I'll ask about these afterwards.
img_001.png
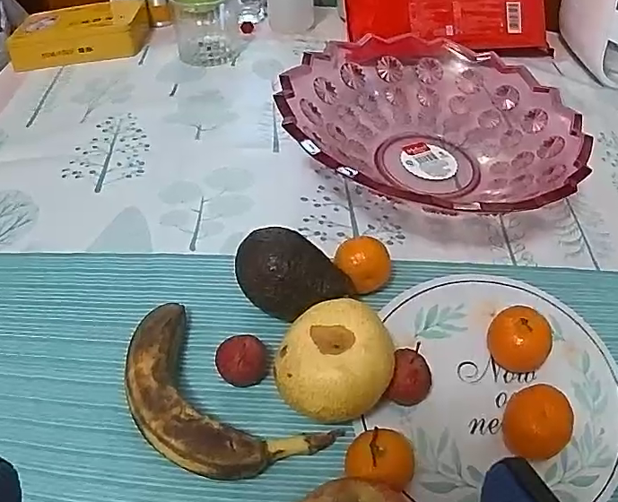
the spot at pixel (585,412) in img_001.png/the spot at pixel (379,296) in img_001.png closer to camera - The spot at pixel (585,412) in img_001.png.
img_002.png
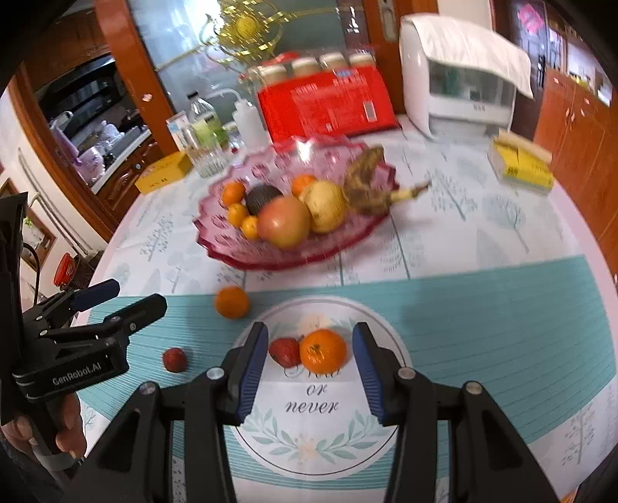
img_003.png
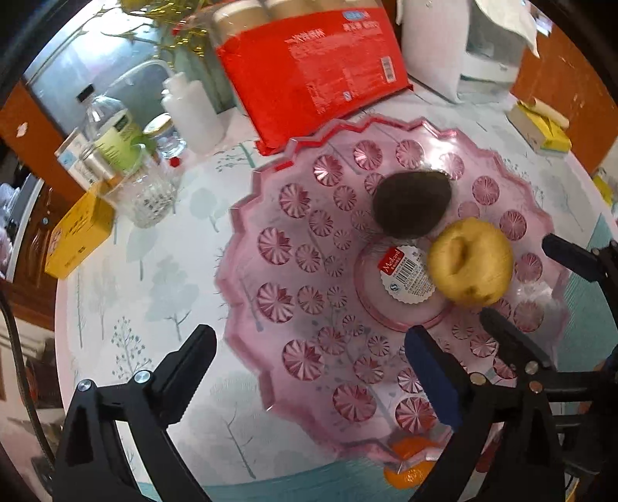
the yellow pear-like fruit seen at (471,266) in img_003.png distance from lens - 134mm.
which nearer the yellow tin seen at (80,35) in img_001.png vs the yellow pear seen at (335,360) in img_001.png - The yellow pear.
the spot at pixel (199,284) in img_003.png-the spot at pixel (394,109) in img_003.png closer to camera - The spot at pixel (199,284) in img_003.png.
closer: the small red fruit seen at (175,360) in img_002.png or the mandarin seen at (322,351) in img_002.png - The mandarin.
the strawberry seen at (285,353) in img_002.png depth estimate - 213mm.
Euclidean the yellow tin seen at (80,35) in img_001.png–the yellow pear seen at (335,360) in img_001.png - 570mm.
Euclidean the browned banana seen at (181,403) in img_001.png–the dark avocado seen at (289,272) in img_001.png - 105mm.
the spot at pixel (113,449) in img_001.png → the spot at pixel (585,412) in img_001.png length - 313mm.
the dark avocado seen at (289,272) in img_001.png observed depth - 348mm.
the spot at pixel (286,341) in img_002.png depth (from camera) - 224mm.
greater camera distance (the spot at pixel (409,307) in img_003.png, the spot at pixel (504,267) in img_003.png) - The spot at pixel (409,307) in img_003.png.
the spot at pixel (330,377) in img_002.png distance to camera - 219mm.
